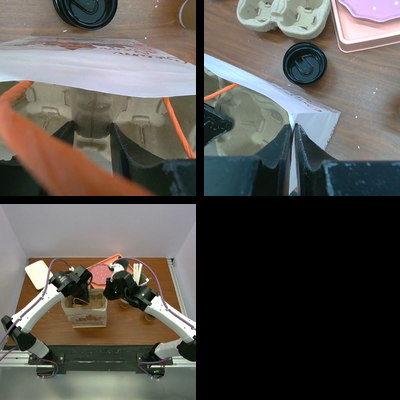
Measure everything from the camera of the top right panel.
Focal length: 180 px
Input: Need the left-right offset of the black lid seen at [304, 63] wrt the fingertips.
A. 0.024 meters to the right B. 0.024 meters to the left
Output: A
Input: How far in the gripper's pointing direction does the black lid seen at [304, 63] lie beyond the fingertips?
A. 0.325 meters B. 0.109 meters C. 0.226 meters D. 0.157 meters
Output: C
